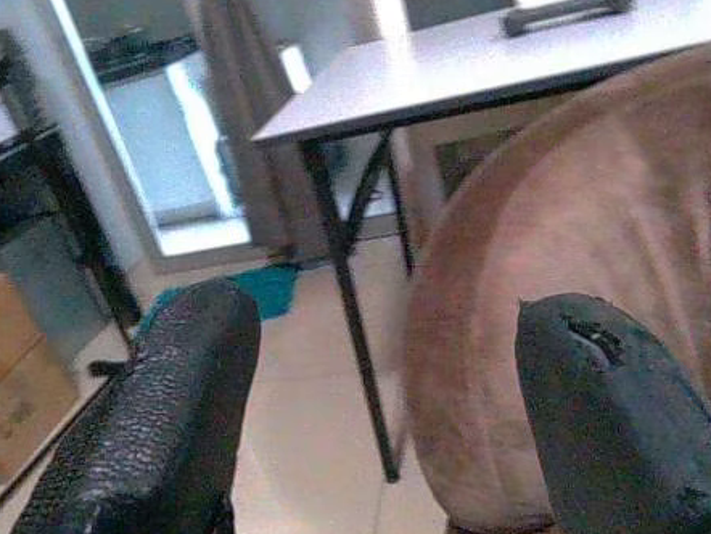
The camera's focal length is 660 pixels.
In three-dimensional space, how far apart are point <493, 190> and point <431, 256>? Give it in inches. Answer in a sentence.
The estimated distance from point <431, 256> to point <493, 190> is 3.7 inches.
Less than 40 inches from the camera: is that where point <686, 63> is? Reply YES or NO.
YES
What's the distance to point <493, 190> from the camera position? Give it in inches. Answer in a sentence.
Point <493, 190> is at a depth of 26.5 inches.
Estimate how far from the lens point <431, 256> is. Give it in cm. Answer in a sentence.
The distance from the camera to point <431, 256> is 65.4 centimetres.
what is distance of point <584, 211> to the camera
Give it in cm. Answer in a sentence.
Point <584, 211> appears at a camera distance of 65.8 centimetres.
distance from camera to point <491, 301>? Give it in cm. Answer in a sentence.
The range from the camera to point <491, 301> is 60.6 centimetres.
